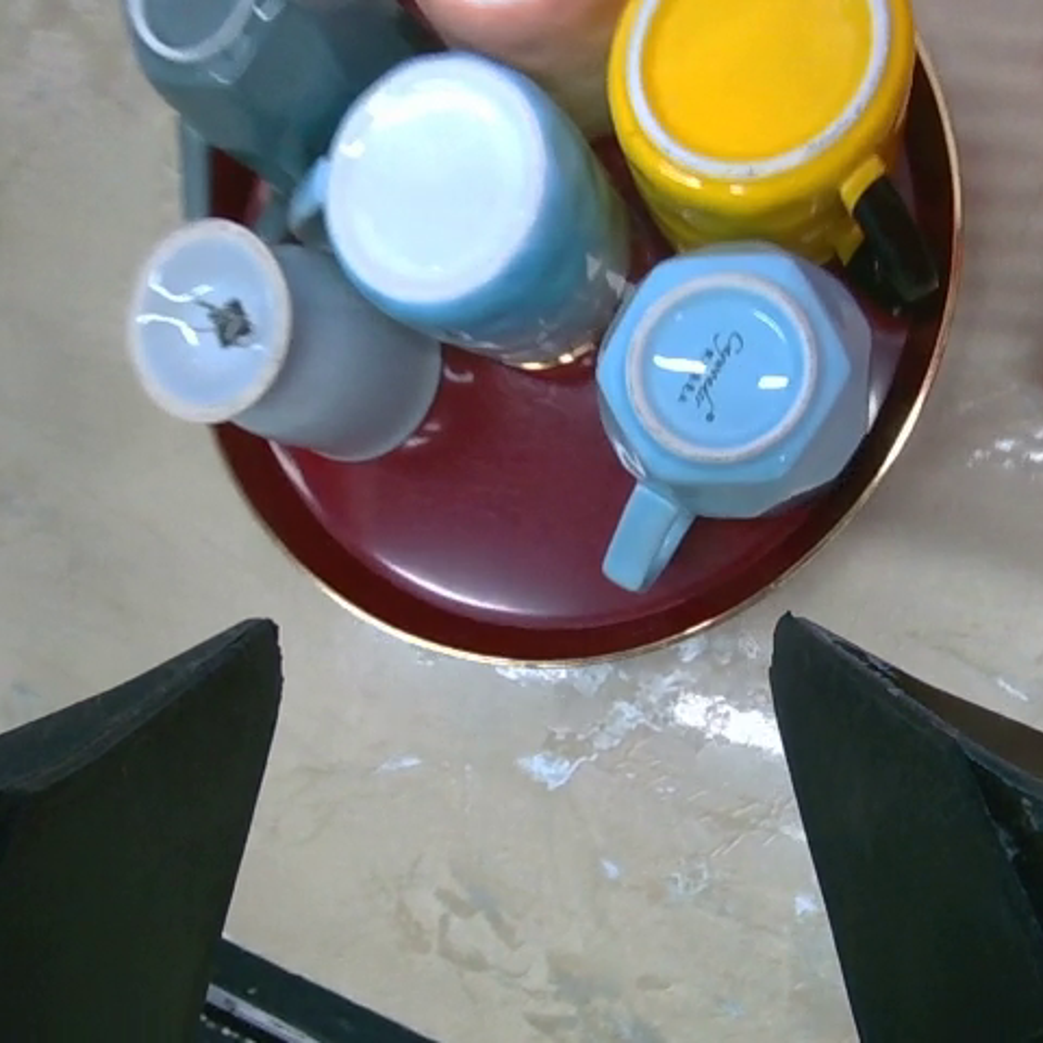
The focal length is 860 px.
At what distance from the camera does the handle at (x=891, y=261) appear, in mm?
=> 255 mm
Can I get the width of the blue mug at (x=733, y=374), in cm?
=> 7.0 cm
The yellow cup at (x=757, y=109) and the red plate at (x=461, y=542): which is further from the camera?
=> the red plate
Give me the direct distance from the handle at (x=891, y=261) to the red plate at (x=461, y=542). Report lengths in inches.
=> 7.6 in
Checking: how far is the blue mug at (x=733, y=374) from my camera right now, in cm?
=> 21.4 cm
